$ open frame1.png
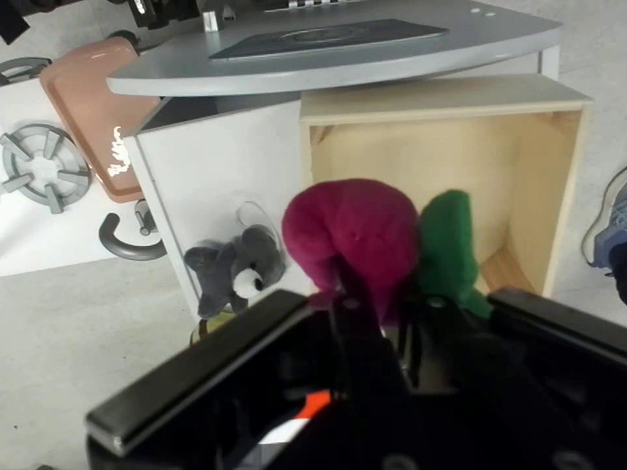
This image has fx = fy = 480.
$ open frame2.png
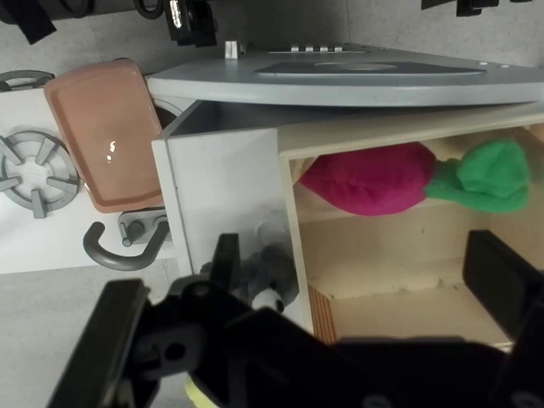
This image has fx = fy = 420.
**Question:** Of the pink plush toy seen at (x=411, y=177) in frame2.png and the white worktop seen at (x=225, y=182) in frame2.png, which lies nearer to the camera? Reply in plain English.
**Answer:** The pink plush toy, by the look of it.

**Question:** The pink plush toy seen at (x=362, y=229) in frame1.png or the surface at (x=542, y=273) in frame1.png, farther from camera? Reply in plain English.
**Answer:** I'd go with the surface at (x=542, y=273) in frame1.png.

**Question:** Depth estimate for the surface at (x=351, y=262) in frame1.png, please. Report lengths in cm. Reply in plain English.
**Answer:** Maybe 14.4 centimeters.

